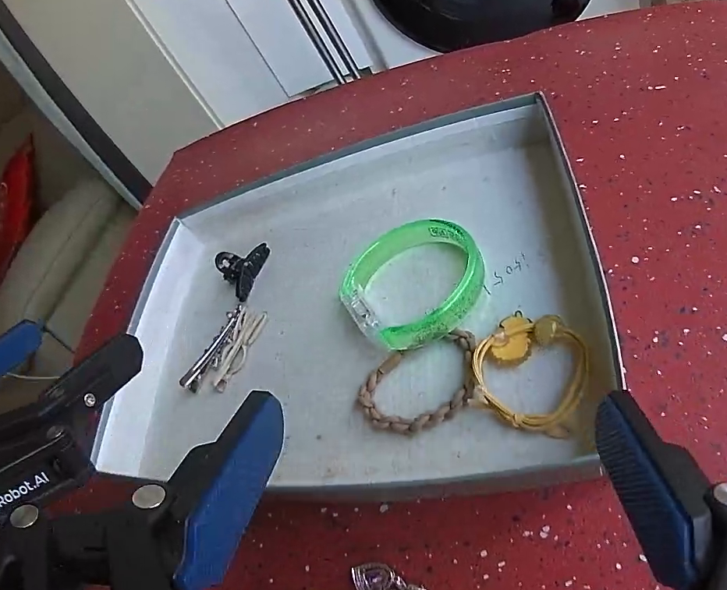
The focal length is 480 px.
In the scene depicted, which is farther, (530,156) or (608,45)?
(608,45)

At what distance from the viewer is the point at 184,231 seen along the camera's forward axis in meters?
0.370

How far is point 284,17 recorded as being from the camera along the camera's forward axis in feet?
3.148

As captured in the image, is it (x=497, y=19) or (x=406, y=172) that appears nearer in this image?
(x=406, y=172)

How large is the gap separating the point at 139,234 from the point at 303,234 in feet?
0.838

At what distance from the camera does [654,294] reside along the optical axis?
0.618 feet

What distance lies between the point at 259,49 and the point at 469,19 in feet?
1.643

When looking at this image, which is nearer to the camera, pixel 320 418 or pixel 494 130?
pixel 320 418

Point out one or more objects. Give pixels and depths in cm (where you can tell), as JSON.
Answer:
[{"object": "braided bracelet", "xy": [420, 388]}, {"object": "small purple pendant", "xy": [388, 584], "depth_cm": 16.9}, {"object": "green bangle", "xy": [412, 279]}, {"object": "grey tray", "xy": [373, 487], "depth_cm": 16.7}, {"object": "yellow cord bracelet", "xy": [529, 372]}]

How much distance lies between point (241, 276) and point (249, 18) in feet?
3.041

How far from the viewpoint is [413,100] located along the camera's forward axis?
373mm

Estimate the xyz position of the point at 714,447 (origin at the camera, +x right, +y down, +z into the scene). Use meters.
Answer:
(0.131, 0.062, 0.141)

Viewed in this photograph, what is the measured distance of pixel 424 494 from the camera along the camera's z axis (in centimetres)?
17.6

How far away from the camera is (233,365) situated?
0.935 feet

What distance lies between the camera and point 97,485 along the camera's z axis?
0.297 meters

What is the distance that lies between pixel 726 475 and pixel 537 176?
0.623 ft

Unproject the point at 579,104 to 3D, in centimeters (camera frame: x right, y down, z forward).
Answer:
(14.2, -12.8, 27.9)

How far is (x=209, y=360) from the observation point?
0.951 feet
